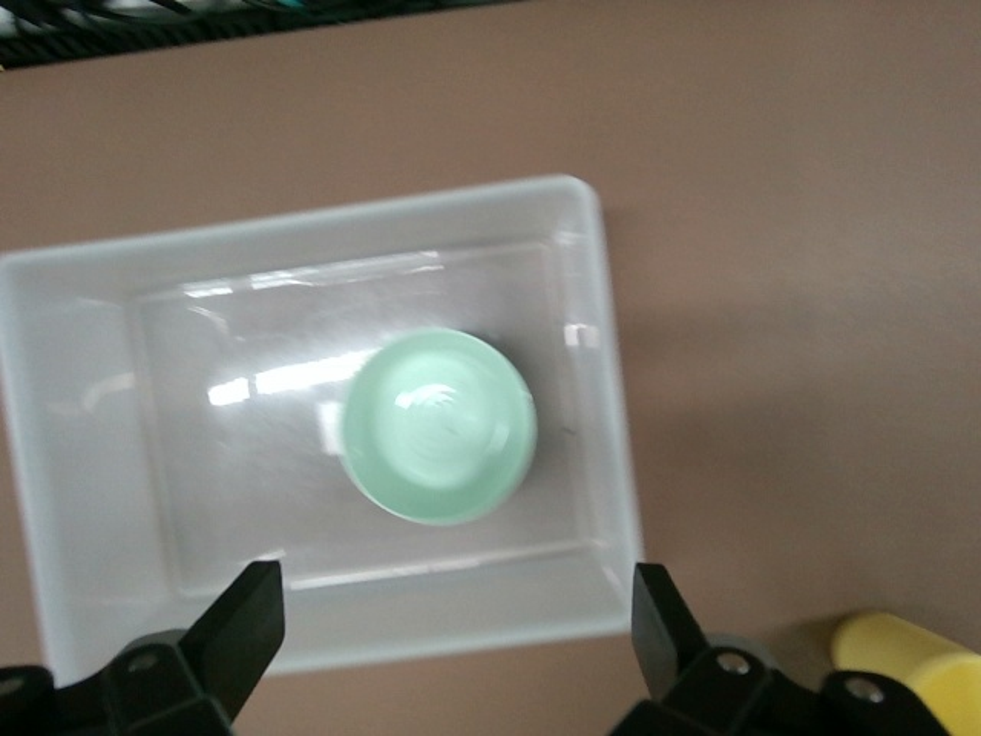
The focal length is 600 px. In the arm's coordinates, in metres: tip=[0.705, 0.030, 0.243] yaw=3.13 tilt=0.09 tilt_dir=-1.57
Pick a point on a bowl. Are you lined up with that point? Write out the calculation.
Bowl: at (437, 425)
Going straight down, the gripper lands at: (481, 467)
Offset right in the picture ≈ -0.029 m
Offset up in the picture ≈ 0.029 m
Picture right, in the arm's axes = (cos(yaw), sin(yaw)) = (cos(3.13), sin(3.13)) = (-1.000, 0.012)
Picture up, in the arm's axes = (-sin(yaw), cos(yaw)) = (-0.012, -1.000)
Move = offset right · picture right + offset up · picture up = -0.029 · (-1.000, 0.012) + 0.029 · (-0.012, -1.000) = (0.029, -0.029) m
Target = tip + move = (0.705, 0.030) + (0.029, -0.029) = (0.734, 0.001) m
Distance to move = √(0.029² + (-0.029)²) = 0.041 m
Lined up (within 0.02 m)? 0.041 ≥ 0.02, so no
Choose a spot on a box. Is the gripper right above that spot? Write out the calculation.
Box: at (457, 591)
Going straight down, the gripper lands at: (481, 467)
Offset right in the picture ≈ -0.017 m
Offset up in the picture ≈ -0.077 m
Picture right, in the arm's axes = (cos(yaw), sin(yaw)) = (cos(3.13), sin(3.13)) = (-1.000, 0.012)
Picture up, in the arm's axes = (-sin(yaw), cos(yaw)) = (-0.012, -1.000)
Move = offset right · picture right + offset up · picture up = -0.017 · (-1.000, 0.012) + (-0.077) · (-0.012, -1.000) = (0.018, 0.077) m
Target = tip + move = (0.705, 0.030) + (0.018, 0.077) = (0.723, 0.107) m
Distance to move = √(0.018² + 0.077²) = 0.079 m
Lined up (within 0.02 m)? 0.079 ≥ 0.02, so no
